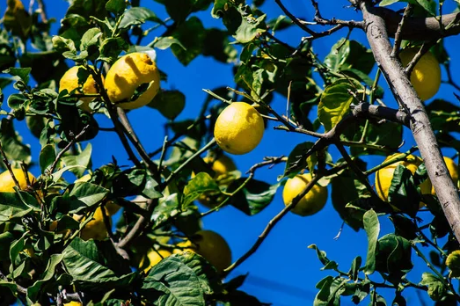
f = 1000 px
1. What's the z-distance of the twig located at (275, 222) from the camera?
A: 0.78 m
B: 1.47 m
B
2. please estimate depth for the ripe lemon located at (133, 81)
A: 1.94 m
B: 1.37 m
B
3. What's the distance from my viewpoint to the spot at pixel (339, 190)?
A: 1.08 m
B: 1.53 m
B
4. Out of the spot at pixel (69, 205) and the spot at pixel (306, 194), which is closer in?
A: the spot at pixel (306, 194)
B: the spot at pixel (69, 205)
B
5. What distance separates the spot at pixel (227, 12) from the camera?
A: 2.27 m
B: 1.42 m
B
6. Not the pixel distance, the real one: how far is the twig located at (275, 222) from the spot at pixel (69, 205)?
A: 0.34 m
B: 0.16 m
A
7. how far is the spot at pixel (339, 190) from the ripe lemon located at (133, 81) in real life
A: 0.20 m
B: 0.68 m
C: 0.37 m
C
